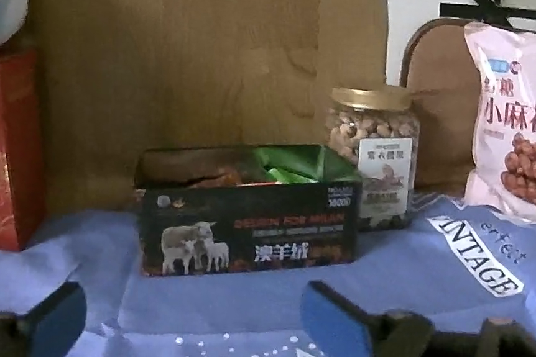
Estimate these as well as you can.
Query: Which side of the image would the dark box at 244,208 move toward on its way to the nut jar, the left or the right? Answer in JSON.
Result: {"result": "right"}
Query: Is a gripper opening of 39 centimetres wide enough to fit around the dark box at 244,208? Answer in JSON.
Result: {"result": true}
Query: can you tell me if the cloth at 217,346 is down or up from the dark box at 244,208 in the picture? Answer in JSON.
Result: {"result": "down"}
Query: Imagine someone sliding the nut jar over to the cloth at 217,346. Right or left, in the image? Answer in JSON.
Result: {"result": "left"}
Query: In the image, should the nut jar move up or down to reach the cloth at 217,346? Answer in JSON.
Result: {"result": "down"}
